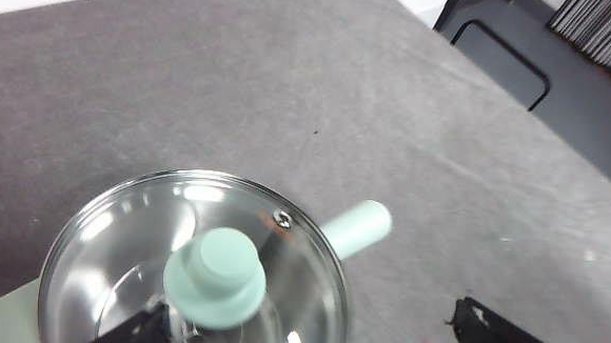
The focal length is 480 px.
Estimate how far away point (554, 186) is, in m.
0.666
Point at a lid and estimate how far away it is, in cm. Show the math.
Pixel: (255, 286)
Edges: (40, 307), (346, 314)
Apparent size = sqrt((346 - 40)^2 + (314 - 307)^2) = 306 px
Actual size ≈ 15.1 cm
Depth = focal length * actual size / apparent size = 480 * 15.1 / 306 = 23.7 cm
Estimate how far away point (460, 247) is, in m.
0.538
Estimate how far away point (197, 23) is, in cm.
60.0
